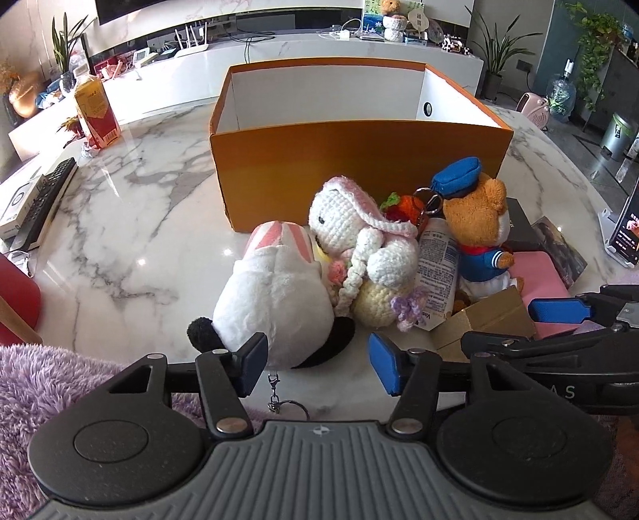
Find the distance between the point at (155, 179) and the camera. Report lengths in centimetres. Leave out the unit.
36.1

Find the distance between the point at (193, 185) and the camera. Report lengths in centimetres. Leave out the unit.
34.8

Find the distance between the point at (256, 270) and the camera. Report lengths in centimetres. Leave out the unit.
18.9

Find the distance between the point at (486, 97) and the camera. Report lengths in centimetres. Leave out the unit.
160.4

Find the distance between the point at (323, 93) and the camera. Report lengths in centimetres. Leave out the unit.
38.3

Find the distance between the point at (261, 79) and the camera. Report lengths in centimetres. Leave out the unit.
34.7

